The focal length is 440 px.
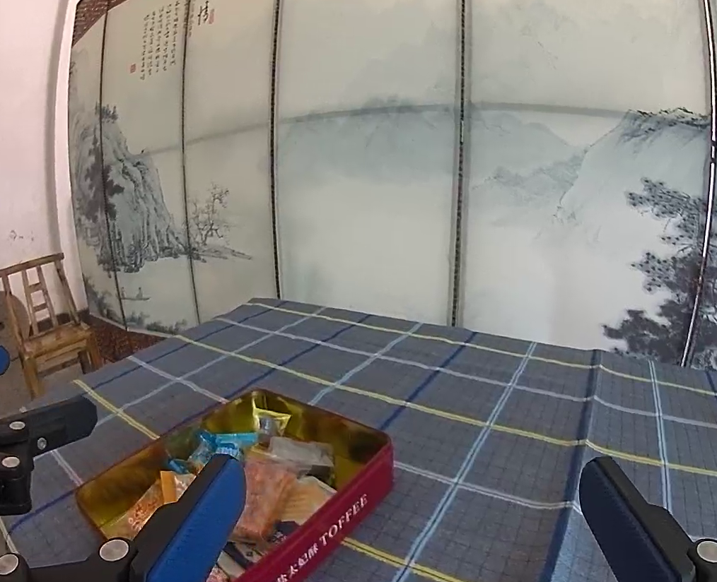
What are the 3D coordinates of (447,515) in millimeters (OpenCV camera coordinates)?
(72, 186, 322)

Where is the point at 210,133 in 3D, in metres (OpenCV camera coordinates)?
(-0.466, -0.494, 1.240)

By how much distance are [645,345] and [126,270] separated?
181.3cm

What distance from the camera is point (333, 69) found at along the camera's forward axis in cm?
93.4

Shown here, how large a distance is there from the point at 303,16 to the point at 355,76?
251 millimetres

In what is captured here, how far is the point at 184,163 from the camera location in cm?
136.1

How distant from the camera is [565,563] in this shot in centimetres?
24.5

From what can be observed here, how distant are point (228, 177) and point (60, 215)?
219.7 centimetres

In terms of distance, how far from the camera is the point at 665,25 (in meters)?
0.539

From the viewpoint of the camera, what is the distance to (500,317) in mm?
864

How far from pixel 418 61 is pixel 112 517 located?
0.923 meters

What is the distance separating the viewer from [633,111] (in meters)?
0.625

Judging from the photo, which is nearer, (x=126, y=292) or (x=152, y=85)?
(x=152, y=85)

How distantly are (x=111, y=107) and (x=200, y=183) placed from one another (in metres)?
0.667

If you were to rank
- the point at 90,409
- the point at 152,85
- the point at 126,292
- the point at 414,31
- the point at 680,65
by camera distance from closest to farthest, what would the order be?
1. the point at 90,409
2. the point at 680,65
3. the point at 414,31
4. the point at 152,85
5. the point at 126,292

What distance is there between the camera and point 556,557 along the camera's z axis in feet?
0.817

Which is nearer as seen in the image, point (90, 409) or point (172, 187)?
point (90, 409)

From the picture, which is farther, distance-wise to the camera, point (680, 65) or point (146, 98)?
point (146, 98)

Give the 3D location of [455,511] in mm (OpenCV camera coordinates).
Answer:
(78, 184, 325)

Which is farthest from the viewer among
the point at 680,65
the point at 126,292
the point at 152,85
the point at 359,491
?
the point at 126,292

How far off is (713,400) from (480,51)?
75.1 centimetres

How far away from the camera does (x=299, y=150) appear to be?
3.389 feet

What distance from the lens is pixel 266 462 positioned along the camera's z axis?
13.35 inches
